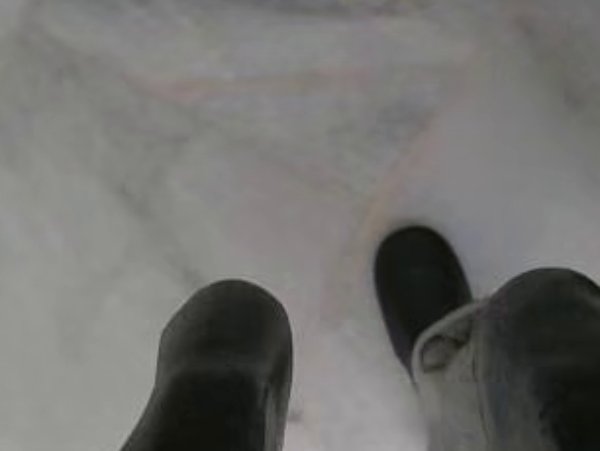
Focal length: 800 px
Operator: Depth of pixel (0, 246) from the viewer, in cm? Round it. Format: JSON
Robot: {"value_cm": 63}
Operator: Depth of pixel (112, 16) from the viewer, in cm? Round it. Format: JSON
Robot: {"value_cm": 61}
Operator: Depth of pixel (559, 46) from the viewer, in cm? Round it. Format: JSON
Robot: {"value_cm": 58}
Operator: Depth of pixel (146, 269) from the viewer, in cm? Round it. Format: JSON
Robot: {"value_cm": 62}
Operator: Depth of pixel (128, 95) from the viewer, in cm? Round it. Format: JSON
Robot: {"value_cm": 61}
